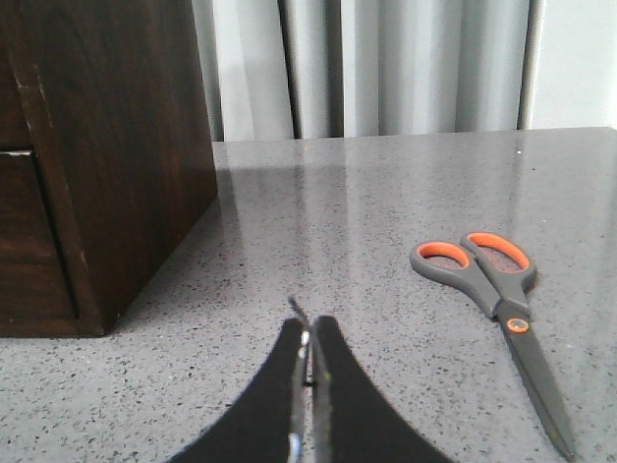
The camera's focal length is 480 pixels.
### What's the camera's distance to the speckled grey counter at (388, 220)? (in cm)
About 42.4 cm

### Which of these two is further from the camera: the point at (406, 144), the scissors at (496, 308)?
The point at (406, 144)

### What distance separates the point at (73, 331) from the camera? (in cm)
About 28.6 cm

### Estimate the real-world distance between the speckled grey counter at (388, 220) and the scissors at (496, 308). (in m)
About 0.161 m

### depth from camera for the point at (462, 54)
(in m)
About 0.682 m

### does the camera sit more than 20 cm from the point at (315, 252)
Yes

